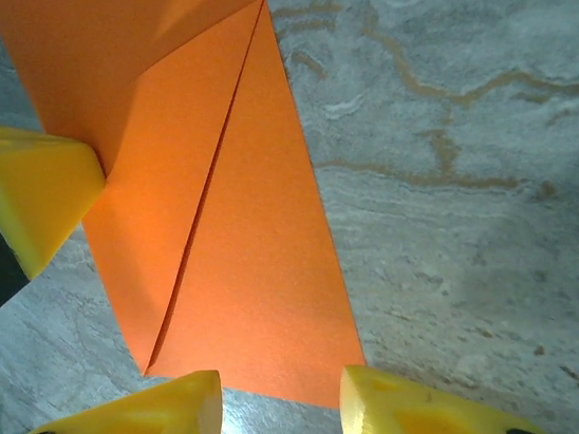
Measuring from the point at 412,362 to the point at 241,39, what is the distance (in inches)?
3.17

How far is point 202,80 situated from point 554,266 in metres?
0.082

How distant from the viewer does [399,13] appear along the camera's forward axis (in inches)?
2.80

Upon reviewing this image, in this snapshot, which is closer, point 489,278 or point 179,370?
point 489,278

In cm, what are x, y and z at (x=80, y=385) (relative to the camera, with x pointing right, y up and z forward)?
(-10.7, -8.6, 20.3)

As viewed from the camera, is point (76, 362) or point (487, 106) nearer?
point (487, 106)

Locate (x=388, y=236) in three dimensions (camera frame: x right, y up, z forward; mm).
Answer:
(20, -4, 86)

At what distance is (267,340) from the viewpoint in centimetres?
11.5

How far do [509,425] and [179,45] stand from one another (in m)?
0.101

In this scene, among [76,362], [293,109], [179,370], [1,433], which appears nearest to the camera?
[293,109]

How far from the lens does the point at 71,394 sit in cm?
21.5

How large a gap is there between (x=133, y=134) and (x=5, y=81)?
2.70 inches

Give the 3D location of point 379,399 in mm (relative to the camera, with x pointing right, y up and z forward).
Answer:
(16, -33, 74)

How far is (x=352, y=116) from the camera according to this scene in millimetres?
82

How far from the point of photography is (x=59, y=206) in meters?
0.112

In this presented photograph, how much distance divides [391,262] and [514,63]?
1.66 inches

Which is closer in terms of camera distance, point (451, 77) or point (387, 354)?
point (451, 77)

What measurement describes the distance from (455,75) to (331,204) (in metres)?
0.035

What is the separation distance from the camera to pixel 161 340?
0.477 feet

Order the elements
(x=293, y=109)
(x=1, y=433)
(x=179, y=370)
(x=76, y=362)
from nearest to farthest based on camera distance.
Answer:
(x=293, y=109), (x=179, y=370), (x=76, y=362), (x=1, y=433)

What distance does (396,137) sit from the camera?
0.257 feet

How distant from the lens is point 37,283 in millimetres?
189

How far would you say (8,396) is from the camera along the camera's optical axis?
0.934ft
